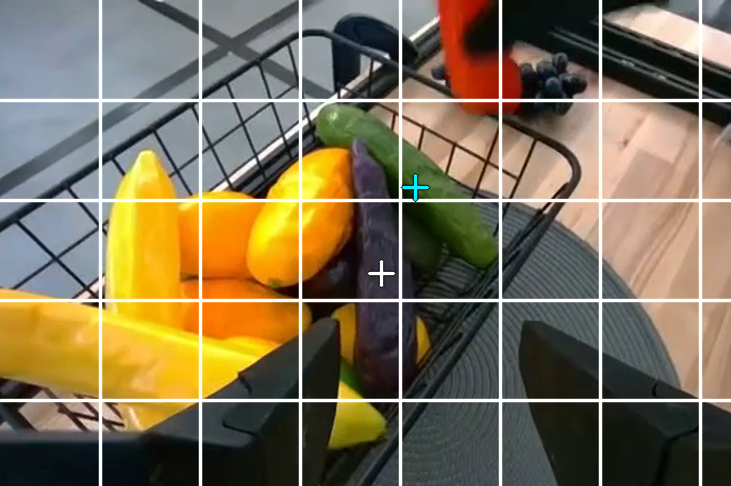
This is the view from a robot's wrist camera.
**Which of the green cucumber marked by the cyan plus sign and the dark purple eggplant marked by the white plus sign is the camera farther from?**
the green cucumber

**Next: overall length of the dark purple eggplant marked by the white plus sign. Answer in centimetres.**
14.3cm

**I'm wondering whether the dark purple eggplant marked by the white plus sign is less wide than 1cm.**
no

